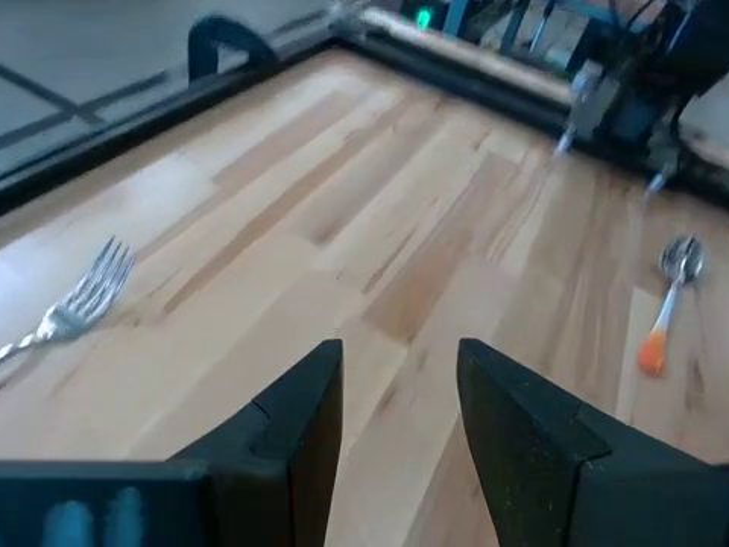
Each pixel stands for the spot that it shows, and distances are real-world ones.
distance between pixel <333, 216> and pixel <509, 304> ... 15 centimeters
viewer distance to pixel <333, 216> ... 39 centimeters
pixel <594, 394> z distance from camera ... 32 centimeters
extra camera distance pixel <552, 297> compared to pixel <78, 294> ... 9 centimeters
camera-to-pixel <509, 304> distance ... 36 centimeters
